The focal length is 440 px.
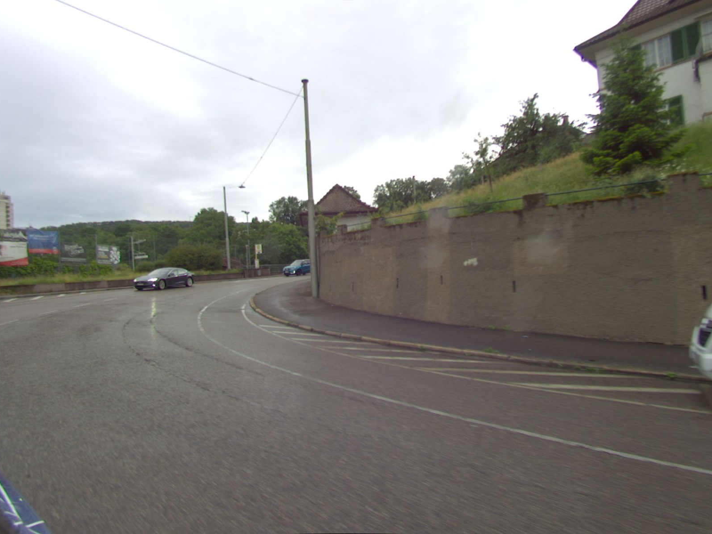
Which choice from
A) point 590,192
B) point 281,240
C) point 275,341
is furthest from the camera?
point 281,240

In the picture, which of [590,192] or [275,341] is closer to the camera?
[275,341]

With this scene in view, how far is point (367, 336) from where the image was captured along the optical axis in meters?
12.2

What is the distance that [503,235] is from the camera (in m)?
11.6

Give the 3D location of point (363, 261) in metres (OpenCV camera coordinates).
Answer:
(0.28, -0.18, 16.46)

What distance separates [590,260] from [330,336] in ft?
22.2

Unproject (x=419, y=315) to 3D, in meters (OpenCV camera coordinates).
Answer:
(1.94, 1.44, 13.60)

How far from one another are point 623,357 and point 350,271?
10.5 metres

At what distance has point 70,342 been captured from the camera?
1141cm

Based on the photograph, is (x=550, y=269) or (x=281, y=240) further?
(x=281, y=240)

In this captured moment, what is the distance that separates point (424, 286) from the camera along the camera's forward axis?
13.6 meters

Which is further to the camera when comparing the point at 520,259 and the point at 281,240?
the point at 281,240

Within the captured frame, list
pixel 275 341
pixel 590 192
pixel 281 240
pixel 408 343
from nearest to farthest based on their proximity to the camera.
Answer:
1. pixel 408 343
2. pixel 275 341
3. pixel 590 192
4. pixel 281 240

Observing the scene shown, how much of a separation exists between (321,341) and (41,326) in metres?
10.2

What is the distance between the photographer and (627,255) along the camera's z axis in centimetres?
973

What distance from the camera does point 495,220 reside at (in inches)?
466

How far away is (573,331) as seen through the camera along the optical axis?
33.6 ft

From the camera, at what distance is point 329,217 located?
2427cm

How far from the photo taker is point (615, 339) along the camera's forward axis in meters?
9.67

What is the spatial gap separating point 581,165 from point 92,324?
18865mm

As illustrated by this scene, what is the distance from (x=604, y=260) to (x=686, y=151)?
7.68 metres

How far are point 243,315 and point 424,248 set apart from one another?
9.10 meters

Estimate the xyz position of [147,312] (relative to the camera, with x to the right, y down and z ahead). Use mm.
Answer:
(-9752, 2048, 20640)
